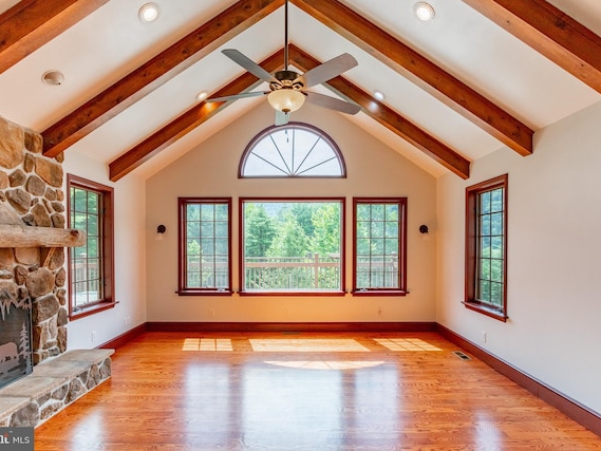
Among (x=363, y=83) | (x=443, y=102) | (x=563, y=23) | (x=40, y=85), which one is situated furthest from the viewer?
(x=363, y=83)

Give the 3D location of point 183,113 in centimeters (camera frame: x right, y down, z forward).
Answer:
(-151, -144, 455)

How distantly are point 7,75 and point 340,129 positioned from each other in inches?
164

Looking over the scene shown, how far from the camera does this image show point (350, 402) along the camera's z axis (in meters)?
3.21

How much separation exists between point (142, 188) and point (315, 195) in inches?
107

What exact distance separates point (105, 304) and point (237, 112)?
3.26 meters

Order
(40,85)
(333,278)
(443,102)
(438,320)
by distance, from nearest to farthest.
1. (40,85)
2. (443,102)
3. (438,320)
4. (333,278)

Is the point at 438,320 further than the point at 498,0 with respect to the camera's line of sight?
Yes

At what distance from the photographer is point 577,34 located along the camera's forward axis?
91.3 inches

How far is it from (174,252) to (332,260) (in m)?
3.02

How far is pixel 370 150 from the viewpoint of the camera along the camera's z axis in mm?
5677

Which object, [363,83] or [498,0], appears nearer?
[498,0]

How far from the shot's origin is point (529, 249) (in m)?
3.54

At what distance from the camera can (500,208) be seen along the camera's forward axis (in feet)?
13.9

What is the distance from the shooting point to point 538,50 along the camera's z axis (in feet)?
8.12

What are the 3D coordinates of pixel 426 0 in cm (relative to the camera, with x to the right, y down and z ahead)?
(98, -175, 276)

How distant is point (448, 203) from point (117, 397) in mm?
4815

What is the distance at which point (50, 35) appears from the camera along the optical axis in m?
2.39

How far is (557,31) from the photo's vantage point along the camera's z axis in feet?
7.61

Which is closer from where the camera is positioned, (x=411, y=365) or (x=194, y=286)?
(x=411, y=365)

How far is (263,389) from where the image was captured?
349cm

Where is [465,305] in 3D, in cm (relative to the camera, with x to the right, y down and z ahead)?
(218, 106, 471)

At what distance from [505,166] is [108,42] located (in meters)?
4.07
